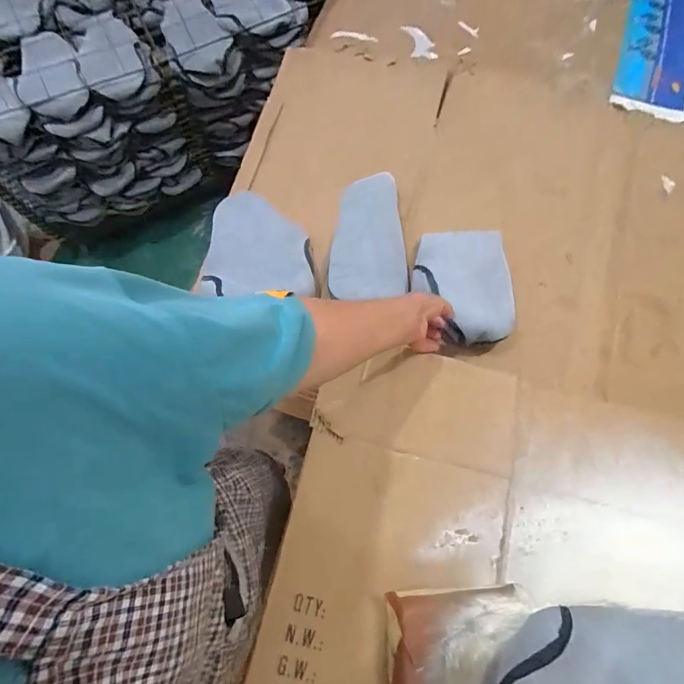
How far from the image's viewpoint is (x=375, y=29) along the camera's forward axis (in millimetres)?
964

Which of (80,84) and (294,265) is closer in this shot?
(294,265)

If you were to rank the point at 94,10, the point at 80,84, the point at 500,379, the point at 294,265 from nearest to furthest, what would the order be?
1. the point at 500,379
2. the point at 294,265
3. the point at 80,84
4. the point at 94,10

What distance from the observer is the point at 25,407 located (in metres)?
0.159

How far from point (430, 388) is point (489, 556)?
0.769ft

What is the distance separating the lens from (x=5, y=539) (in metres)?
0.151

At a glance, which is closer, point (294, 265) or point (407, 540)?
point (407, 540)

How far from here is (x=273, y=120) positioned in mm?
829

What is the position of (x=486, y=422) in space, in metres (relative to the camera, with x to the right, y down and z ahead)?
(0.209, 0.118, 0.563)

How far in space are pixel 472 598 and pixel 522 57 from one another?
3.437 ft

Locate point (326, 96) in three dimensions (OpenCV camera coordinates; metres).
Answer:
(-0.031, -0.507, 0.849)

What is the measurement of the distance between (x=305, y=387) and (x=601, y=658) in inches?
14.74

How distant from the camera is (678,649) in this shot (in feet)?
1.214

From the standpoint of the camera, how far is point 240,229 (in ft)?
2.493

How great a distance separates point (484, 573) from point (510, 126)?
2.774ft

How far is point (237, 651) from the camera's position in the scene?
0.398 m

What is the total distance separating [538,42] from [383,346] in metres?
0.894

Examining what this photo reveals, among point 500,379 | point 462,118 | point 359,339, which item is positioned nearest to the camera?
point 359,339

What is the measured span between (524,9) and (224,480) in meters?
1.207

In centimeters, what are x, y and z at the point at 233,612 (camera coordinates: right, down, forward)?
(-10.2, 25.6, 36.3)

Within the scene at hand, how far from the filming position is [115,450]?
0.648ft

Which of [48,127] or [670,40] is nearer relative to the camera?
[670,40]

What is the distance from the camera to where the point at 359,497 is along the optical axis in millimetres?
551
